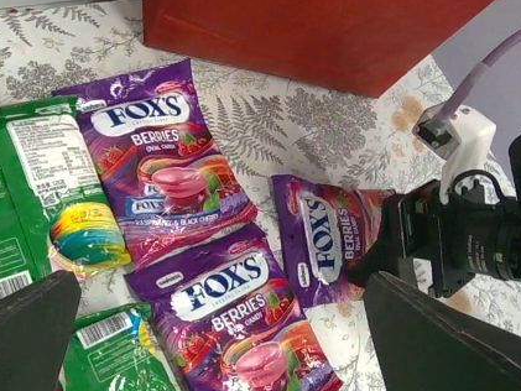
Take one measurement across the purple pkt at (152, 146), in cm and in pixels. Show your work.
Real span ≈ 16.7 cm
Edges: (120, 75), (196, 243)
Apparent span = √((196 − 120)² + (243 − 75)²) = 184 px
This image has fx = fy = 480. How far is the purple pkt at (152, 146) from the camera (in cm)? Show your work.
Depth = focal length × real span / apparent span = 480 × 16.7 / 184 = 43.6 cm
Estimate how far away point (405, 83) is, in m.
0.677
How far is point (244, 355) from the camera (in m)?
0.391
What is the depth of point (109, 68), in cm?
45.7
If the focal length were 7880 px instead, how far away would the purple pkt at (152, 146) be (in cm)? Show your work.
Depth = focal length × real span / apparent span = 7880 × 16.7 / 184 = 715.2 cm
